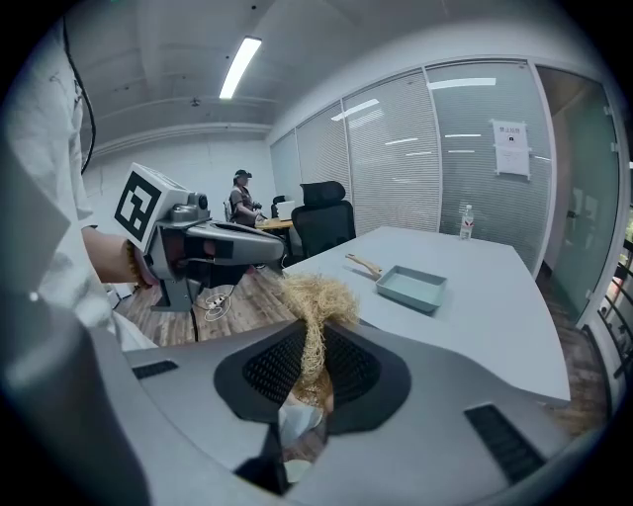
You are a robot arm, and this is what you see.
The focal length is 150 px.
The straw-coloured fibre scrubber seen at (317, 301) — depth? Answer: roughly 11.0 cm
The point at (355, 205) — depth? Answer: roughly 164.7 cm
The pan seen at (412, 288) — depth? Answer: roughly 37.8 cm
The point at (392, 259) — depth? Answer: roughly 55.3 cm
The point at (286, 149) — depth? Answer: roughly 221.6 cm
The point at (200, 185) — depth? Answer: roughly 209.6 cm
